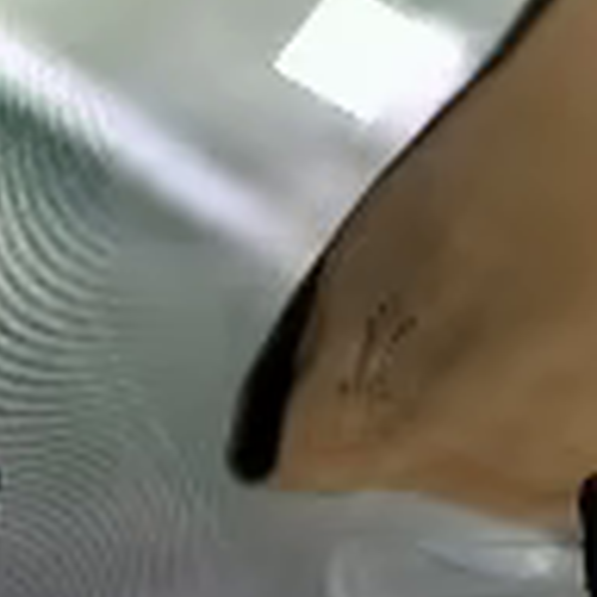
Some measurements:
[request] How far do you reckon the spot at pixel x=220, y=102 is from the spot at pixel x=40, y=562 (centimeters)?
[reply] Close to 8.0cm.
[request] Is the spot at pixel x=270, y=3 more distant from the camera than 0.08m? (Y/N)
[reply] Y.
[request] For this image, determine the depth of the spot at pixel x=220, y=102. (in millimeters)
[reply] 191mm.
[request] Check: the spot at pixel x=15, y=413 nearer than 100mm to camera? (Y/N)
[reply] N.
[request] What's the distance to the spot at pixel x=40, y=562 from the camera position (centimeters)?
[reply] Roughly 22.6cm from the viewpoint.
